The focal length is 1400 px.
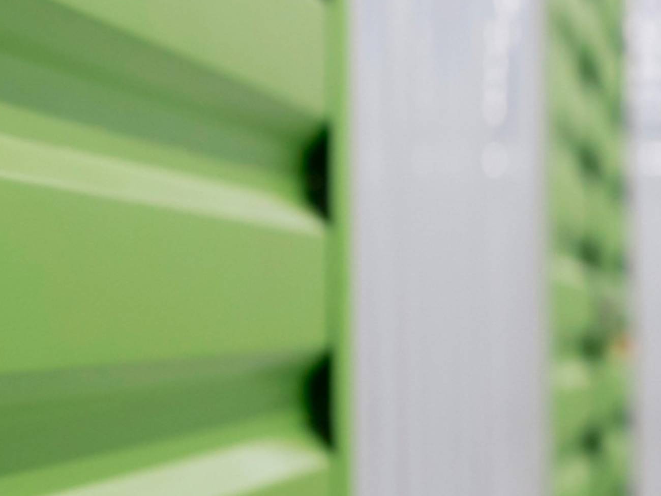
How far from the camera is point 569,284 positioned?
2.54 m

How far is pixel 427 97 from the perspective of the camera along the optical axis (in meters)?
1.69

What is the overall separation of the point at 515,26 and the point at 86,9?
4.40ft

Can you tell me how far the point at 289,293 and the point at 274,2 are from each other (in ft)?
0.80

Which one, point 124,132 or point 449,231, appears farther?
point 449,231

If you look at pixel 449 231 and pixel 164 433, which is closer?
pixel 164 433

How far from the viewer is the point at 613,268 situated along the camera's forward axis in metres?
3.34

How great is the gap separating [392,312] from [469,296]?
33 cm

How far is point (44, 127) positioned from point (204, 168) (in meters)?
0.24

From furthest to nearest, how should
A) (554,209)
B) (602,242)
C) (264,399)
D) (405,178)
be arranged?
(602,242), (554,209), (405,178), (264,399)

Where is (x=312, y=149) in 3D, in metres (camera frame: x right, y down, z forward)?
(-0.02, -0.09, 1.32)

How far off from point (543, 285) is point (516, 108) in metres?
0.30

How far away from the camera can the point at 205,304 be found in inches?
40.2

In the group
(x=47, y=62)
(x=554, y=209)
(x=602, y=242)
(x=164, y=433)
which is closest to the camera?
(x=47, y=62)

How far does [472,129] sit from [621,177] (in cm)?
179

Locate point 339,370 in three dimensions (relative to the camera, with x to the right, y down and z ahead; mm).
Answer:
(9, 116, 1324)

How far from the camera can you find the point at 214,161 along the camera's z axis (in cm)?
108

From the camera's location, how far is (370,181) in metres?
1.47

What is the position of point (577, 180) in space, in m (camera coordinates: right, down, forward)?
(0.49, -0.13, 2.76)

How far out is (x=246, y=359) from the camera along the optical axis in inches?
44.0

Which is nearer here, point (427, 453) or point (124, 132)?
point (124, 132)

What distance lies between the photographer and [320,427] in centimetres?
132

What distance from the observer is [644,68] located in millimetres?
4347
